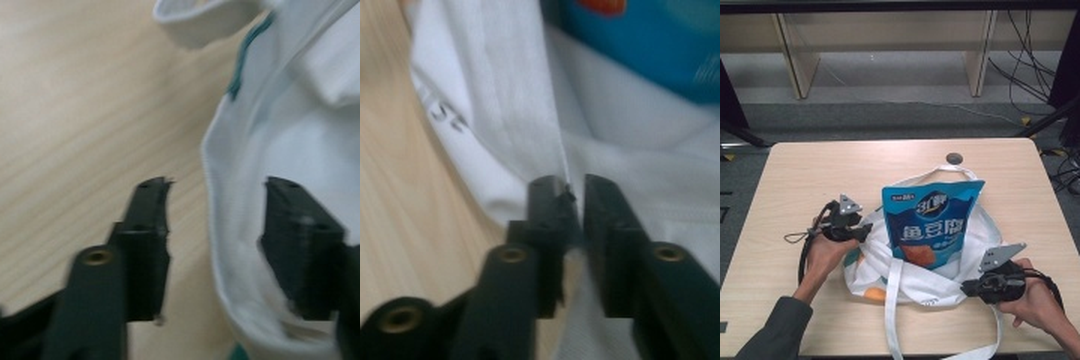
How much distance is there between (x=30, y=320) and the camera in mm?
65

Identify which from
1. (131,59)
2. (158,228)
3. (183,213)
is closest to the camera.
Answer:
(158,228)

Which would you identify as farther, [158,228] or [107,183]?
[107,183]

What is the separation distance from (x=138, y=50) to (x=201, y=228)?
132 mm

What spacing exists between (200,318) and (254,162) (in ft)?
0.242

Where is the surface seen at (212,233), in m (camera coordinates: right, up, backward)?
(0.013, -0.022, -0.132)

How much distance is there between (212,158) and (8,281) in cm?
10.7

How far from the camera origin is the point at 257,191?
0.468ft

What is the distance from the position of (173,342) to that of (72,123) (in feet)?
0.418

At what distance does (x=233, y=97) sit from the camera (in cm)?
16.6

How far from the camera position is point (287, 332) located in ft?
0.304

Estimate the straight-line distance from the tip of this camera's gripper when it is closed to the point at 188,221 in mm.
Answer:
42

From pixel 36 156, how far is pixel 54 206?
0.034 meters

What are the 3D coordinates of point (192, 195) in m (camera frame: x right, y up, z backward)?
(0.006, -0.008, -0.158)

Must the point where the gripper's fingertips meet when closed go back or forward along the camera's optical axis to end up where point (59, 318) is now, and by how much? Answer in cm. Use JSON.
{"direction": "back", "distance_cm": 5.9}

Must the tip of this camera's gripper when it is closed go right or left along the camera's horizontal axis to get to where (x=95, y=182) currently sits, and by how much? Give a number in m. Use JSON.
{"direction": "left", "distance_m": 0.056}

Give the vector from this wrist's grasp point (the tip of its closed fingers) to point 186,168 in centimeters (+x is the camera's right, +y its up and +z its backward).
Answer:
(-1.0, 1.3, -5.3)

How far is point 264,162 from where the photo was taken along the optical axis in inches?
6.12

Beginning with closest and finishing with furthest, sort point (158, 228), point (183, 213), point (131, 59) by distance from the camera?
point (158, 228), point (183, 213), point (131, 59)

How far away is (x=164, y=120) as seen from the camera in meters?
0.183

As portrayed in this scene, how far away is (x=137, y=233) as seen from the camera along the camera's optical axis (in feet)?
0.248

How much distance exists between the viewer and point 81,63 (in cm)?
21.2

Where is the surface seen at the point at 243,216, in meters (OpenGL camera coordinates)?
(0.026, -0.015, -0.134)

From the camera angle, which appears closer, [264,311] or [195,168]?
[264,311]

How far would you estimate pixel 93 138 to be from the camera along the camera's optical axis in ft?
0.594

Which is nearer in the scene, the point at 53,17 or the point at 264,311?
the point at 264,311

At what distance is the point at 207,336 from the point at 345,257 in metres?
0.078
